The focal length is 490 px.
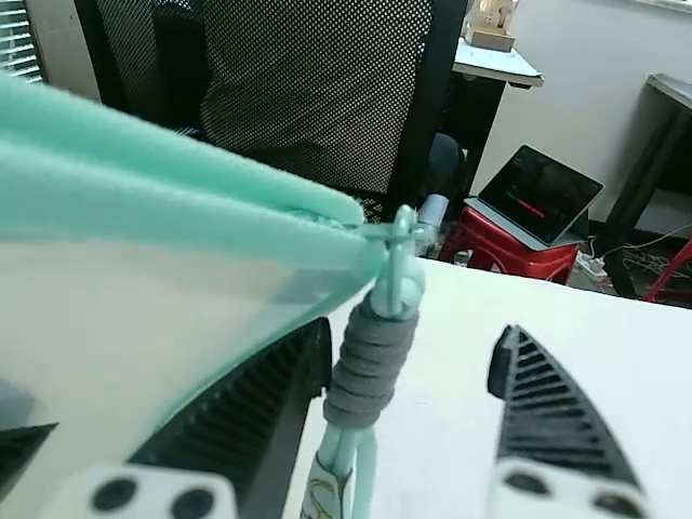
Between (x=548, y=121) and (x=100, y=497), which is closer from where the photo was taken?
(x=100, y=497)

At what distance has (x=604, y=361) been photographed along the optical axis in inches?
14.78

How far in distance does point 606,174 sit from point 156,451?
226.0 centimetres

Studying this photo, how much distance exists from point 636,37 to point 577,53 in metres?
0.198

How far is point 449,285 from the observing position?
0.416 metres

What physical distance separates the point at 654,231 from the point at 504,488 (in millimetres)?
2284

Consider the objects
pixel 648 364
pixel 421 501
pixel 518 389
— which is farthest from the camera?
pixel 648 364

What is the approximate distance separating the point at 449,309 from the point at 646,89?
1889 mm

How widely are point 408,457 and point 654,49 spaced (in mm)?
2004

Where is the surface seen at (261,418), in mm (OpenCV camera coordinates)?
(-19, 32, 98)

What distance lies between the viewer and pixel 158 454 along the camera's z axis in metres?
0.082

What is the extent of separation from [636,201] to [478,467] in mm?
1981

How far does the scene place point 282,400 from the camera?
0.103 meters

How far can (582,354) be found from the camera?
14.86 inches

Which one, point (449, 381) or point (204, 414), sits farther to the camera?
point (449, 381)

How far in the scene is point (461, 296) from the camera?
40.7 centimetres

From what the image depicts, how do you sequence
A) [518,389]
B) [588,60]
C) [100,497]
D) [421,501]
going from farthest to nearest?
1. [588,60]
2. [421,501]
3. [518,389]
4. [100,497]

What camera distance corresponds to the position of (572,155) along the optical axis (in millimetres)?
2006

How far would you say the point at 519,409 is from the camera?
0.299 feet

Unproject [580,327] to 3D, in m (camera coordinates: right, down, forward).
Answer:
(0.184, 0.055, 0.404)

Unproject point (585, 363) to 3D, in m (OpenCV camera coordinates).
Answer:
(0.172, 0.078, 0.369)

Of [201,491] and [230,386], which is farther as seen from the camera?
[230,386]

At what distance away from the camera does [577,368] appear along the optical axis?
1.192 feet
